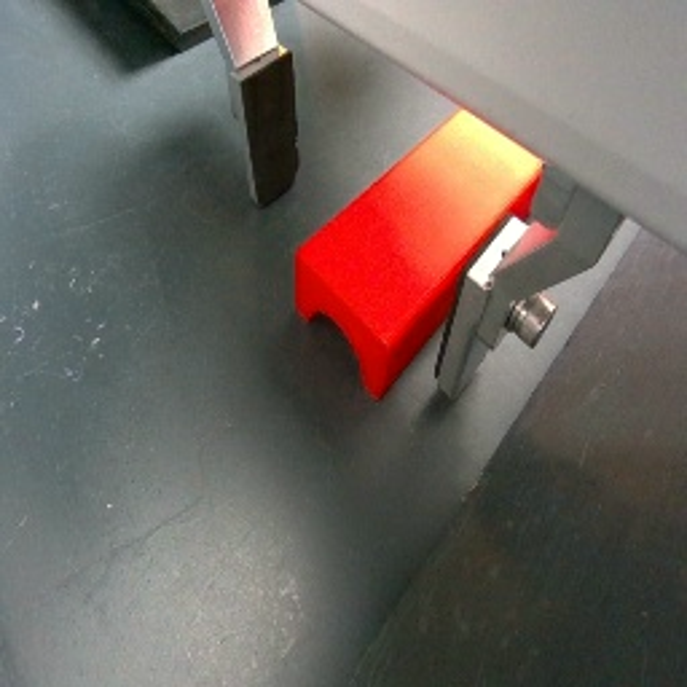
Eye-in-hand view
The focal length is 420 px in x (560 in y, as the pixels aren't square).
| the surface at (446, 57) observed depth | 7.4 cm. |
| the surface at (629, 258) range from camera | 15.2 cm. |
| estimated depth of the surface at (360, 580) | 10.8 cm. |
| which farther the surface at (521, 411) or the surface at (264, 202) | The surface at (264, 202). |
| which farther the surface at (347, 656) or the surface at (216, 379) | The surface at (216, 379). |
